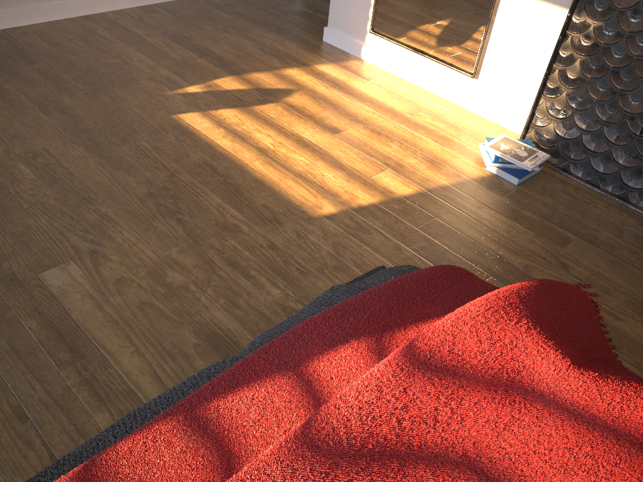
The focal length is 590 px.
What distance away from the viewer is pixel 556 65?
8.04 ft

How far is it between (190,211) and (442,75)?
1592 mm

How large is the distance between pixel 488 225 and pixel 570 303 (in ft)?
3.42

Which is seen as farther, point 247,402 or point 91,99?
point 91,99

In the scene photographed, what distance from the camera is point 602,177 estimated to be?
96.8 inches

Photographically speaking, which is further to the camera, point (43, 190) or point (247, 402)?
point (43, 190)

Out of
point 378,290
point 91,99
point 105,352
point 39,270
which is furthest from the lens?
point 91,99

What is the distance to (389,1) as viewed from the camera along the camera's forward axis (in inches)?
121

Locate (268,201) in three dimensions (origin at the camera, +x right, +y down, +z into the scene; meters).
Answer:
(-0.19, -0.15, 2.19)

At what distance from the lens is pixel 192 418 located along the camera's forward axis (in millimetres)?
843

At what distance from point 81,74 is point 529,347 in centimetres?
261

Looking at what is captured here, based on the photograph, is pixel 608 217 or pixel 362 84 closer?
pixel 608 217

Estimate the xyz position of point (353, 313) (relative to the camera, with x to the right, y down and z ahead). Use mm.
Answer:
(57, 127, 1034)

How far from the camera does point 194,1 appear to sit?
3.83 meters

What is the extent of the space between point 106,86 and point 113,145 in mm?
553

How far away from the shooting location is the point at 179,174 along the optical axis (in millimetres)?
2266

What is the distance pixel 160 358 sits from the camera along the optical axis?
1.57m

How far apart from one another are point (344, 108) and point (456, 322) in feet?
6.87

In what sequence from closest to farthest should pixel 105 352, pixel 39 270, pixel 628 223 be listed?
pixel 105 352 → pixel 39 270 → pixel 628 223

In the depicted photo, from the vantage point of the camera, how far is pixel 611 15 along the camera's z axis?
7.38ft

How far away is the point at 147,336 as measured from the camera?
1.62 meters

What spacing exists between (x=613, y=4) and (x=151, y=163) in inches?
71.9

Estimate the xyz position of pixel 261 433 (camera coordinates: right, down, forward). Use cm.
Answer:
(-8, 27, 83)
